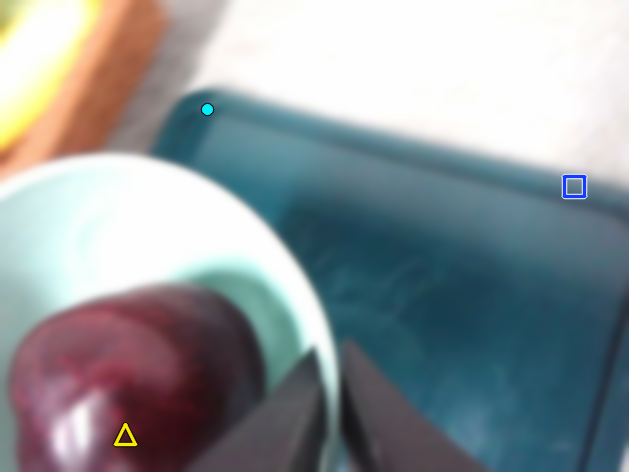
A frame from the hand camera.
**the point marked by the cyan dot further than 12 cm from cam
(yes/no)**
Yes.

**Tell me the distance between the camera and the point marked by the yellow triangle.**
About 10.3 cm.

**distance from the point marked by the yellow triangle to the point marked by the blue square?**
About 20.5 cm.

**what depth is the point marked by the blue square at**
About 21.7 cm.

